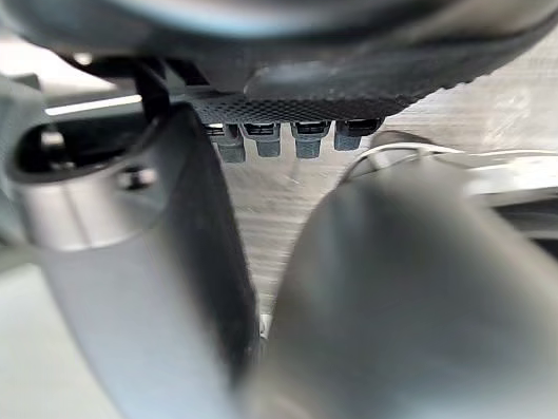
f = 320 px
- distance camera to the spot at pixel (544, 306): 2.8 inches.
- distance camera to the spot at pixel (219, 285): 2.6 inches.
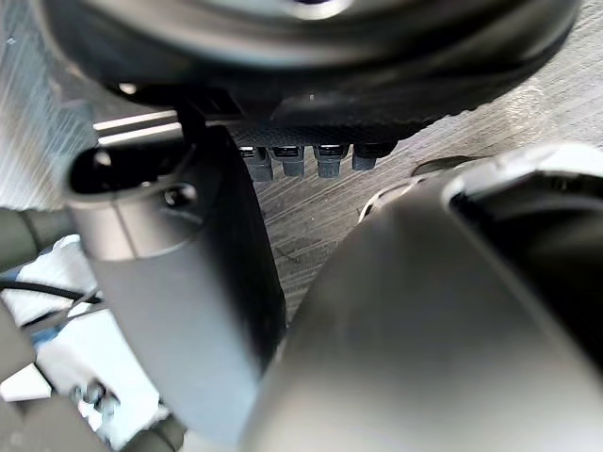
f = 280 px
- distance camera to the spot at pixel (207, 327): 2.4 inches.
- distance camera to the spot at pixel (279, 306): 3.0 inches.
